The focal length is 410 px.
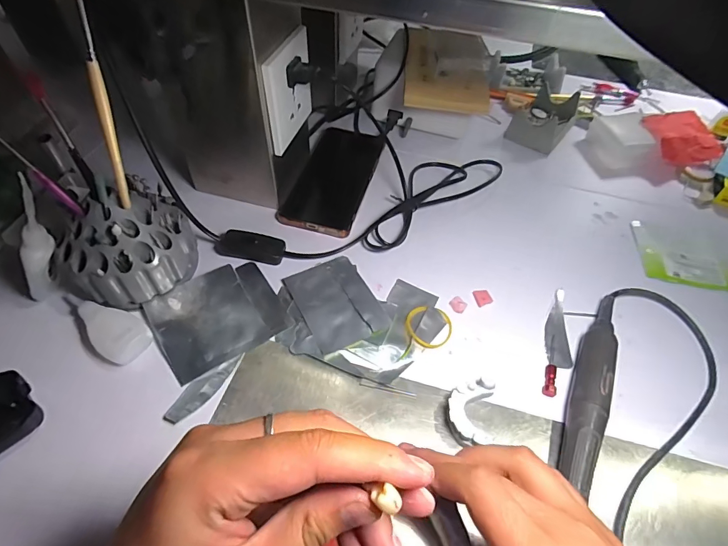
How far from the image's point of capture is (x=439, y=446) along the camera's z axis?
0.986ft

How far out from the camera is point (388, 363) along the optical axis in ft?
1.115

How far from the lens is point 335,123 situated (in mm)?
555

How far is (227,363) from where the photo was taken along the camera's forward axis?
334 millimetres

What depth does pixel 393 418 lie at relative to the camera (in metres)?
0.314

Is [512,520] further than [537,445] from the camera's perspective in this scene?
No

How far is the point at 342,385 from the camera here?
1.069 feet

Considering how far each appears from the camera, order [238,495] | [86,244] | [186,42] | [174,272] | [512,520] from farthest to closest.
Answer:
[174,272] > [86,244] > [186,42] > [512,520] > [238,495]

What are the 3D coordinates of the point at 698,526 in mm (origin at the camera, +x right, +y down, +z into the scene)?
(221, 168, 273)

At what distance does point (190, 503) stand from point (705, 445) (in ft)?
1.190

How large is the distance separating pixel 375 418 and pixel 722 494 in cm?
24.3

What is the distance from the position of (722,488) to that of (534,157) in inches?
14.12

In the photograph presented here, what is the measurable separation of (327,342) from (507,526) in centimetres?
19.4

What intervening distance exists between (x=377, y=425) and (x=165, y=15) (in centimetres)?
30.8

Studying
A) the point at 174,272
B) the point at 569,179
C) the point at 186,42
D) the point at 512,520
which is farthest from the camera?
the point at 569,179

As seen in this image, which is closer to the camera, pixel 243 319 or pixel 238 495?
pixel 238 495

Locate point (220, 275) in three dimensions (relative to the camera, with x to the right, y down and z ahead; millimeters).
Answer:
(-133, 3, 383)

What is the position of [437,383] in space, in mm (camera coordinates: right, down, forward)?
(59, 89, 334)

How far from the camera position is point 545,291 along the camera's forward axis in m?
0.396

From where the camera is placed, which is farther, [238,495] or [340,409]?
[340,409]

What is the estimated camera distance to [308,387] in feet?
1.062

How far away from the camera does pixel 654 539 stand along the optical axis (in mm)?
270

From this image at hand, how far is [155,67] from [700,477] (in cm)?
47.2
